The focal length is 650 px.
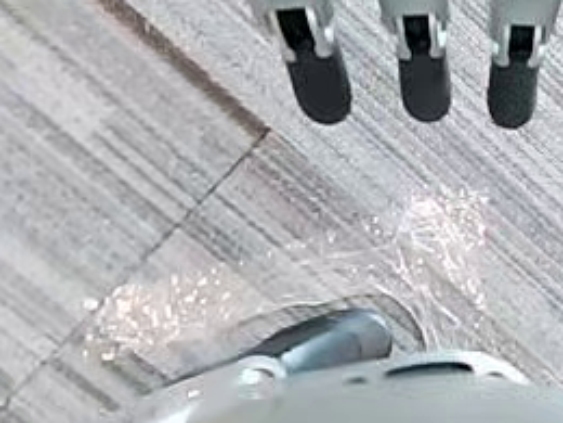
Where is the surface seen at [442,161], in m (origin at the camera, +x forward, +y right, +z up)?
(0.564, 0.140, 0.044)

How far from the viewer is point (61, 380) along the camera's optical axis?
2.096 feet

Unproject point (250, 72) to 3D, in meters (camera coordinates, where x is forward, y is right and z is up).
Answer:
(0.588, -0.025, 0.120)

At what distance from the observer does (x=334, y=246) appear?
23.08 inches

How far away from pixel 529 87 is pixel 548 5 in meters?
0.048

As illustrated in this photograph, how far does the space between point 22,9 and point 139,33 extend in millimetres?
94

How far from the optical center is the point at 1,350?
2.113ft

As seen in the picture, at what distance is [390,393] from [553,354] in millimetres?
505

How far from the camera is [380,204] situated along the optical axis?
57.7 cm

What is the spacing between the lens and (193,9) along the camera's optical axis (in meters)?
0.593

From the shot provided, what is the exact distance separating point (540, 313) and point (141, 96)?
39.6cm

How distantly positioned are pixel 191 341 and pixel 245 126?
7.49 inches

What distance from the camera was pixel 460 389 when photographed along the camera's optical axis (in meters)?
0.118

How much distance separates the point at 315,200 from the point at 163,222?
12.9 cm

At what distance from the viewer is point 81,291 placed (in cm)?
62.8

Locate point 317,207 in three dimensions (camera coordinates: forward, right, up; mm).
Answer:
(587, 32, 4)

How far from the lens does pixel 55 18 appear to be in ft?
2.012

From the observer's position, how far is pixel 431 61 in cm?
18.5
